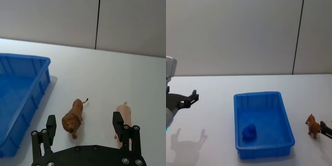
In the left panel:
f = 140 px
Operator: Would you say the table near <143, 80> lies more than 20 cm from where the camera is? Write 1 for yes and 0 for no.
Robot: 1
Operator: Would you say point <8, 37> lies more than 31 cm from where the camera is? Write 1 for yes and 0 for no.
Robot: 1
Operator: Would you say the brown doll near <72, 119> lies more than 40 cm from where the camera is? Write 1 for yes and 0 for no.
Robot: 0
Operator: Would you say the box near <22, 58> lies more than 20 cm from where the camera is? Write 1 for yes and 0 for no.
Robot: 1
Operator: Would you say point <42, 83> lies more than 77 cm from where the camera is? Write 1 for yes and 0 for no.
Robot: 0
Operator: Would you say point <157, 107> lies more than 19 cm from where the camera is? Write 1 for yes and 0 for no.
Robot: 1
